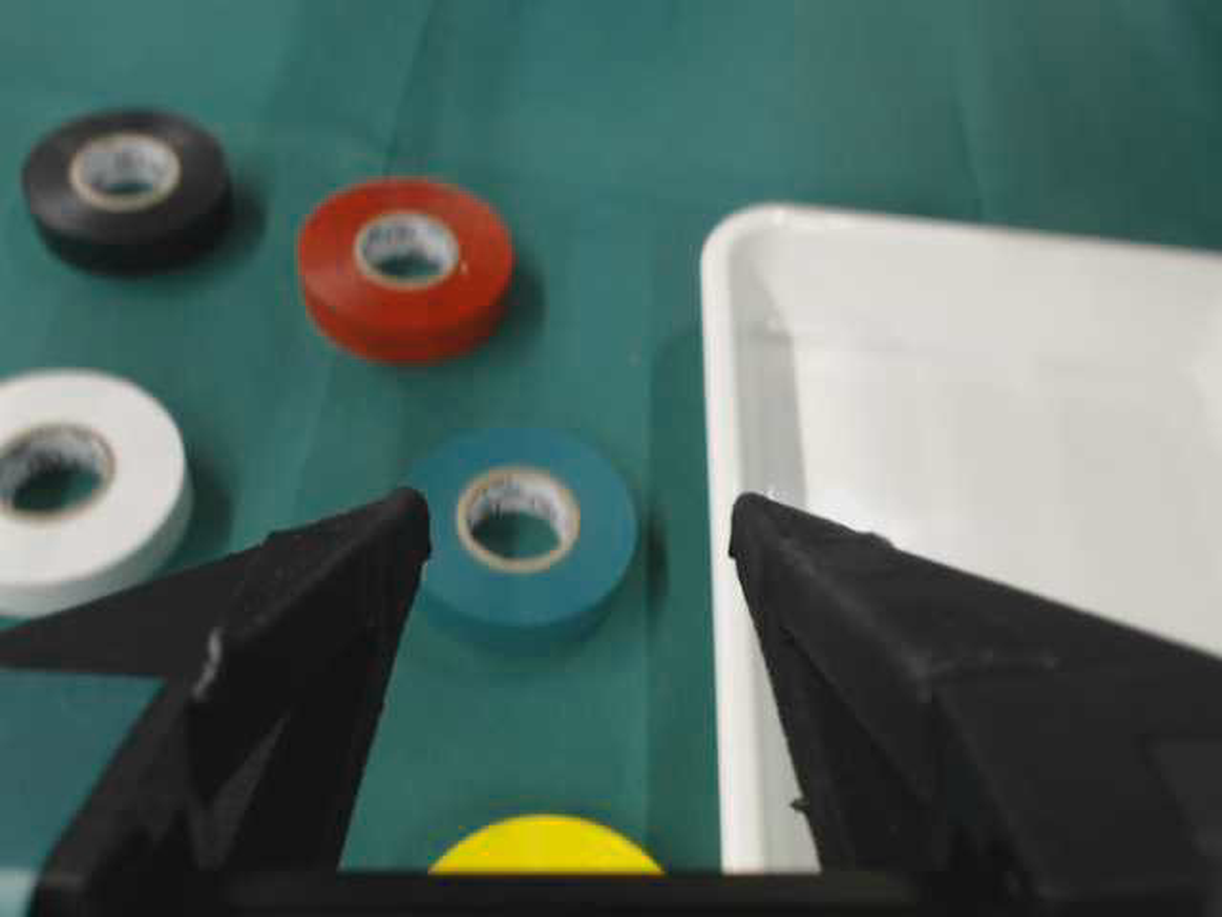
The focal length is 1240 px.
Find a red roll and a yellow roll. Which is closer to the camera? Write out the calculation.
Red roll: pixel (405, 258), depth ≈ 44.5 cm
Yellow roll: pixel (527, 841), depth ≈ 31.5 cm
Compare the depths: 31.5 < 44.5
Closer to the camera: yellow roll
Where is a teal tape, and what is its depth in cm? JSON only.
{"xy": [537, 472], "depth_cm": 38.3}
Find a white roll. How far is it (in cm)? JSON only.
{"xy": [65, 419], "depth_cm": 37.1}
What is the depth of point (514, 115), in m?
0.512
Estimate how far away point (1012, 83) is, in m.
0.571
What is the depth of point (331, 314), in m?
0.412
